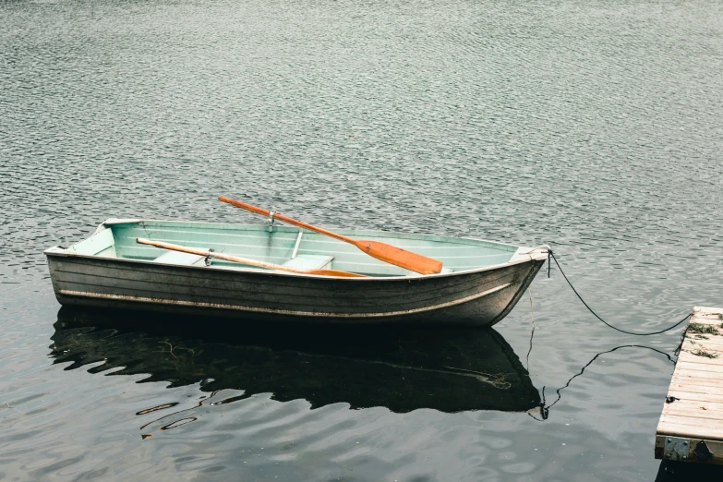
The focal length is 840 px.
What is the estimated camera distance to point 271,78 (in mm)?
37094

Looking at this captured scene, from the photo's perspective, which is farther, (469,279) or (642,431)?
(469,279)

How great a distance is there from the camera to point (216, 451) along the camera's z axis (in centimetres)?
1181

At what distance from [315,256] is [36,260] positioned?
652cm

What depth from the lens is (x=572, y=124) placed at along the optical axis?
30.3 meters

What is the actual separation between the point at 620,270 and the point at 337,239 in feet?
20.2

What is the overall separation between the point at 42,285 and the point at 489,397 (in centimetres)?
980

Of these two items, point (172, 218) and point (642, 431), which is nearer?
point (642, 431)

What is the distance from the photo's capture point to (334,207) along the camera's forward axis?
2247 centimetres

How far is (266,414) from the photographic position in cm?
1284

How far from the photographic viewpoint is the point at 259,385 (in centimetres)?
1378

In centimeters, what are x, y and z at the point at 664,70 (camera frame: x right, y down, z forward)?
(1348, -759, 3753)

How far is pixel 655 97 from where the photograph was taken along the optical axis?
33.4 meters

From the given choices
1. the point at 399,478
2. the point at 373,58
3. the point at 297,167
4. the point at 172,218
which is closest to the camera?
the point at 399,478

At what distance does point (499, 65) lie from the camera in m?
39.3

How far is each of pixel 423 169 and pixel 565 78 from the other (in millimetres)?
13987

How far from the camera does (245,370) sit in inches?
562

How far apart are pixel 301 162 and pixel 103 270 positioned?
1131 cm

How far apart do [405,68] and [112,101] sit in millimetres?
13250

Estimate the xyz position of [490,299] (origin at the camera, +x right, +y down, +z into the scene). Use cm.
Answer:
(229, 104, 1492)

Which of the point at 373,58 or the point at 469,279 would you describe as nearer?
the point at 469,279

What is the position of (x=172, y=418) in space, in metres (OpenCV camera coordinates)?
(-2.85, 2.68, 12.71)

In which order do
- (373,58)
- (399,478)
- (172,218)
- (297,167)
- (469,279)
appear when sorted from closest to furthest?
(399,478) < (469,279) < (172,218) < (297,167) < (373,58)
